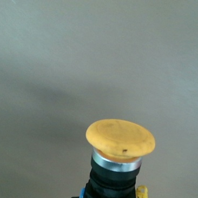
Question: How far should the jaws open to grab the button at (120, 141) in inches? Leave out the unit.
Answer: 1.7

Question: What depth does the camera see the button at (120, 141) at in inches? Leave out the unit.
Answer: 4.8

